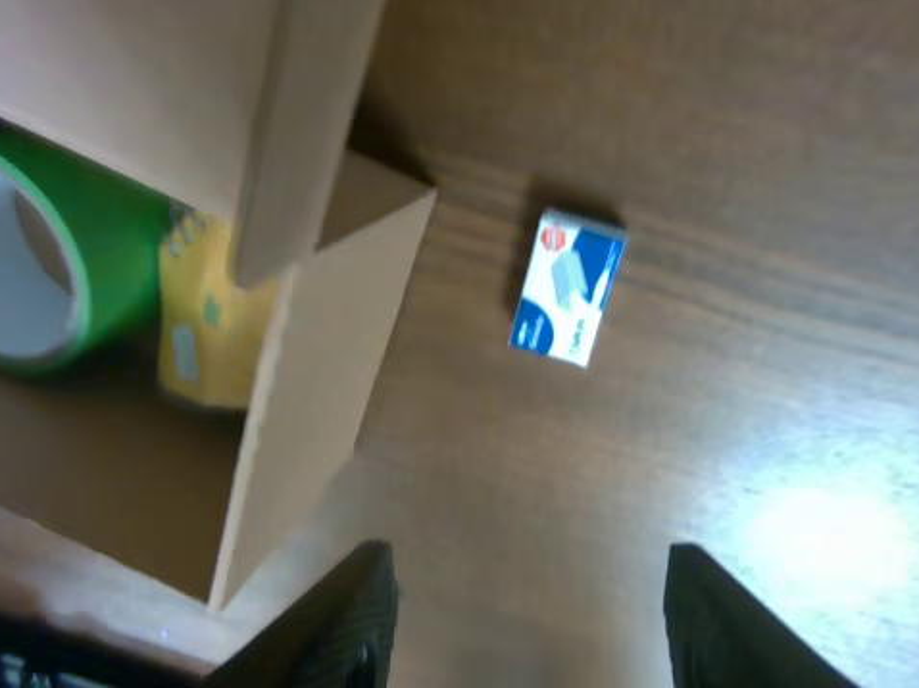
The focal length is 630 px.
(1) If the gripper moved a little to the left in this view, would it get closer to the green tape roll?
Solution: Yes
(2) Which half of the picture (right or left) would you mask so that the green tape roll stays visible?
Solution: Right
